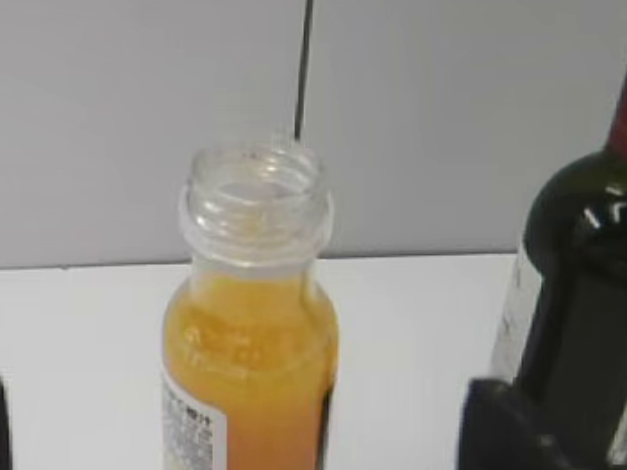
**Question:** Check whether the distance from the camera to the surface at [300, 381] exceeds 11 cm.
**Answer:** yes

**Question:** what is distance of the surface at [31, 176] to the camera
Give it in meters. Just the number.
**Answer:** 0.441

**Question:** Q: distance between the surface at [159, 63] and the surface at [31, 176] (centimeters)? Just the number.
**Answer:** 9.2

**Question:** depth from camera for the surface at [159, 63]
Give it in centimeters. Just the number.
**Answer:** 41.7

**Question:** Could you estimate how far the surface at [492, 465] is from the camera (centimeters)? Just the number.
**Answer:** 10.9

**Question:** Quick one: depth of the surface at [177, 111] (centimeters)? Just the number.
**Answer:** 43.5

